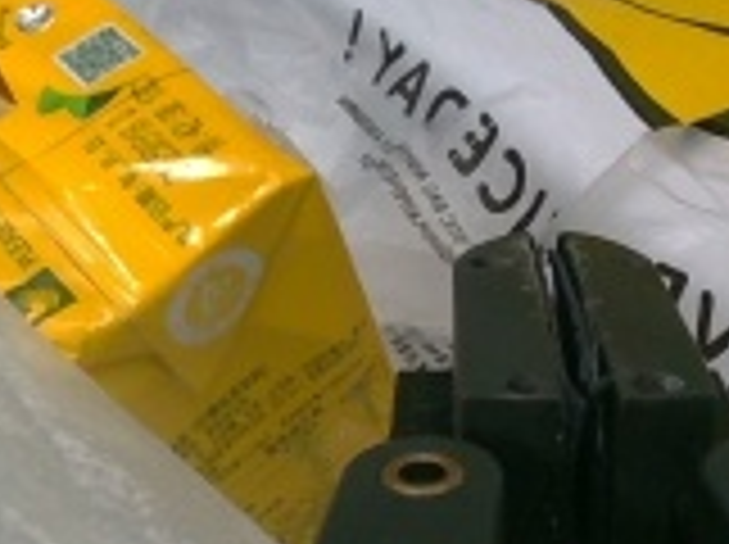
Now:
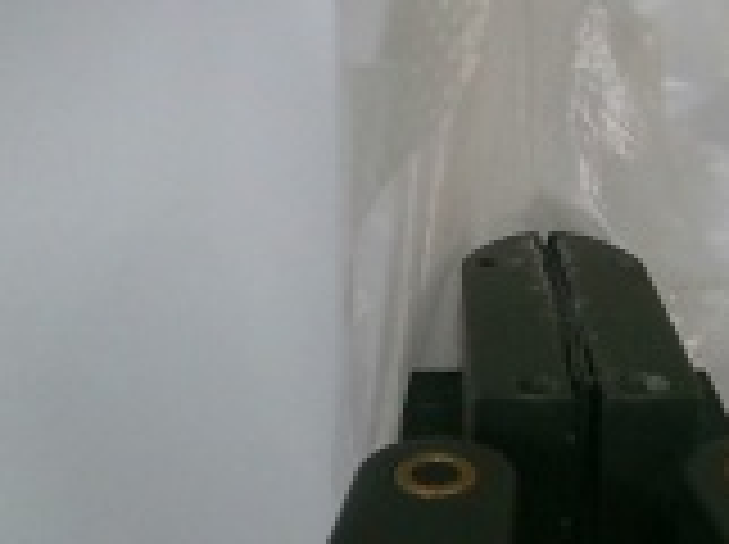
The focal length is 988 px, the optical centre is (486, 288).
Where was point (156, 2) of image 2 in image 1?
out of view
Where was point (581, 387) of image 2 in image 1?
on the gripper
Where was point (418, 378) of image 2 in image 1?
on the gripper
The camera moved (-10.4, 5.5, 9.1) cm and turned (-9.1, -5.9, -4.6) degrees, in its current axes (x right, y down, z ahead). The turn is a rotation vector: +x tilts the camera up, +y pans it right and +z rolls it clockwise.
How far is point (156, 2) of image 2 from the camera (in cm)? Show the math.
Same point in image 1: out of view, so can't triangulate
Depth ≈ 14.8 cm
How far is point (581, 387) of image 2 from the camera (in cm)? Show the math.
Same point in image 1: it moves with the camera, so can't triangulate
Depth ≈ 8.2 cm
